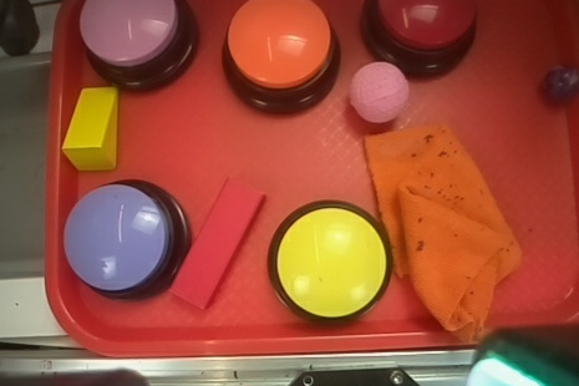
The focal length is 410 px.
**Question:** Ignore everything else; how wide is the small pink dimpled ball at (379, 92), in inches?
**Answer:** 1.6 inches

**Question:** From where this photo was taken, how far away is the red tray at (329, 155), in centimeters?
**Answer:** 29.7 centimeters

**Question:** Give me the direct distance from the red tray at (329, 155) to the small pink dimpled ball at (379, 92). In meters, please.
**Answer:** 0.055 meters

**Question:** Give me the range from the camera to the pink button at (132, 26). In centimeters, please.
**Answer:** 27.2 centimeters

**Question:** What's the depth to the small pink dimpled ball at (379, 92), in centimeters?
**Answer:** 27.5 centimeters

